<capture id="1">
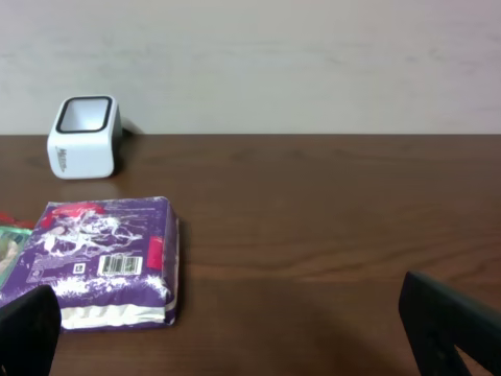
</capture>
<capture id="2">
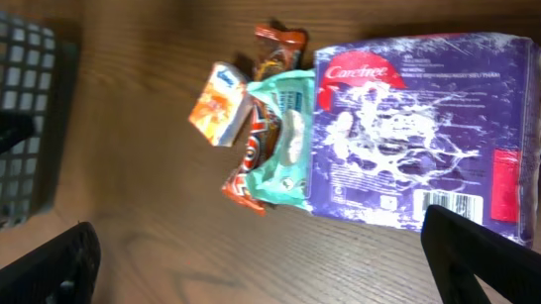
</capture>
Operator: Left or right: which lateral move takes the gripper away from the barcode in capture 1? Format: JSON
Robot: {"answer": "right"}
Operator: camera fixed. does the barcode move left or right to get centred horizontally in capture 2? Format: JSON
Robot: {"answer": "left"}
